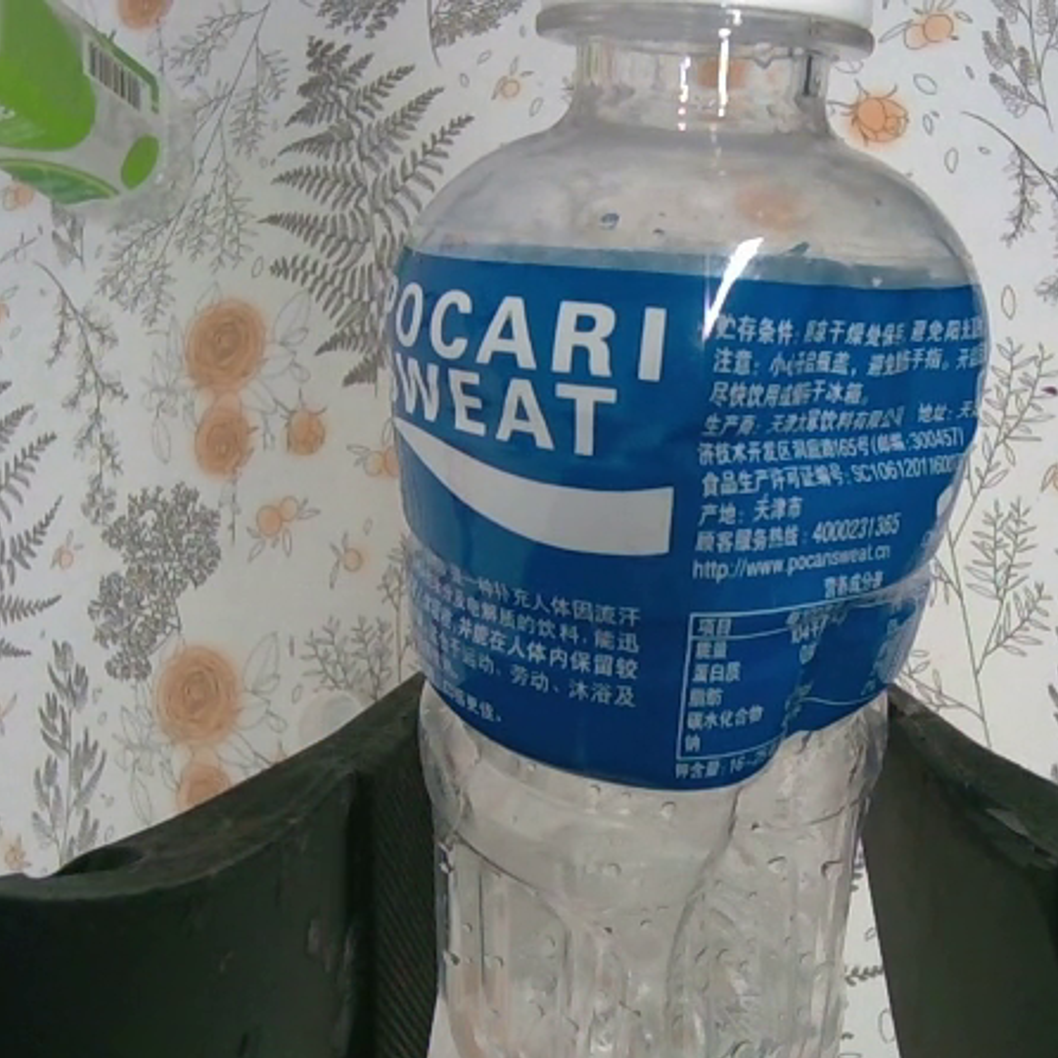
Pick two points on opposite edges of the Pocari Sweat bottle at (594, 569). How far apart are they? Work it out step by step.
Real span ≈ 5.1 cm
Endpoints: (411, 569), (923, 569)
Span in pixels = 923 - 411 = 512 px
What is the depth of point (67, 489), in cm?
40.4
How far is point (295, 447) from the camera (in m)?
0.379
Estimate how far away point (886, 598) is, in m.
0.088
